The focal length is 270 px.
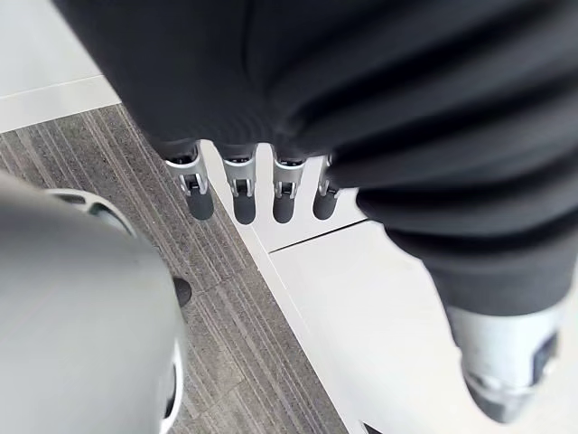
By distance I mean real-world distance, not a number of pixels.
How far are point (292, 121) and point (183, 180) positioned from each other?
0.084 meters

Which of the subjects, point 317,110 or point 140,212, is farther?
point 140,212

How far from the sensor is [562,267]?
62 millimetres

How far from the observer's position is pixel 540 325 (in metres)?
0.073

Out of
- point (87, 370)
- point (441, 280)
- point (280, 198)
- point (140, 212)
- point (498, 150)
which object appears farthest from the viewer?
point (140, 212)

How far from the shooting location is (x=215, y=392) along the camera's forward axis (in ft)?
1.954

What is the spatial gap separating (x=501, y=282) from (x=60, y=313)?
0.461ft

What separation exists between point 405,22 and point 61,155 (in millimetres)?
652

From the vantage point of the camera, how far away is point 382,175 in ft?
0.213

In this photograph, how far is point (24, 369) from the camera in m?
0.083

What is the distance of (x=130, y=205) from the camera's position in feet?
1.787

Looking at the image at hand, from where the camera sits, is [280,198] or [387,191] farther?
[280,198]

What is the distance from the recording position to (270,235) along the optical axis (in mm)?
529

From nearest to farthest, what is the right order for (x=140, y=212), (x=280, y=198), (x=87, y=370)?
(x=87, y=370)
(x=280, y=198)
(x=140, y=212)

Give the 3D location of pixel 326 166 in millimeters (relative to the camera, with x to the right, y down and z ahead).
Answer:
(9, -17, 79)

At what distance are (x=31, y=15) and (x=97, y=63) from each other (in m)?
0.423

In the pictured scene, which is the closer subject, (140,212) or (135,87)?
(135,87)

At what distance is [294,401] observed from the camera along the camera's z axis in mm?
672

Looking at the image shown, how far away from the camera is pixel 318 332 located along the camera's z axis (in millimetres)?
605

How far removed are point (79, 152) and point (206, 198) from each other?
0.529 m

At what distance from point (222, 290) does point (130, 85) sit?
58.9 cm

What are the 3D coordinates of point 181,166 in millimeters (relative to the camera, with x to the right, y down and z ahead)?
(-52, -26, 122)

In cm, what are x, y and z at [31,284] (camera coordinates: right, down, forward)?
(-8.9, 2.0, 9.0)
